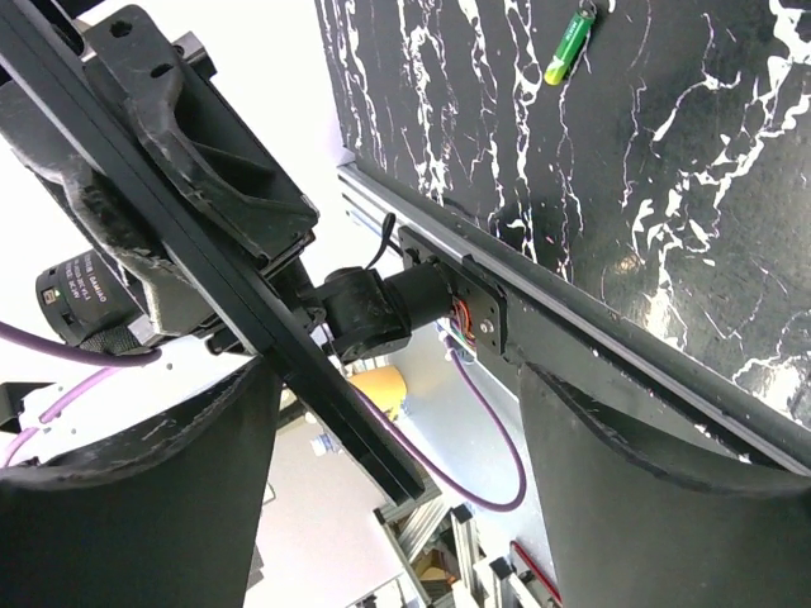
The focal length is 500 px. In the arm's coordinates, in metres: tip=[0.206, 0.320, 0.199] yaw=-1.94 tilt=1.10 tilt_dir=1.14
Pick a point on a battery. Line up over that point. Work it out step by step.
Battery: pixel (578, 28)
Going straight down, the gripper lands at: (798, 208)
Error right in the picture ≈ -0.134 m
Error up in the picture ≈ 0.034 m
Picture right, in the arm's axes = (cos(yaw), sin(yaw)) = (cos(-1.94), sin(-1.94)) = (-0.361, -0.933)
Picture up, in the arm's axes = (-sin(yaw), cos(yaw)) = (0.933, -0.361)
Move = error right × picture right + error up × picture up = -0.134 × (-0.361, -0.933) + 0.034 × (0.933, -0.361) = (0.080, 0.113) m
New position = tip + move = (0.206, 0.320) + (0.080, 0.113) = (0.286, 0.433) m
Distance to move = √(0.080² + 0.113²) = 0.138 m
Already lined up (within 0.02 m)? 0.138 ≥ 0.02, so no
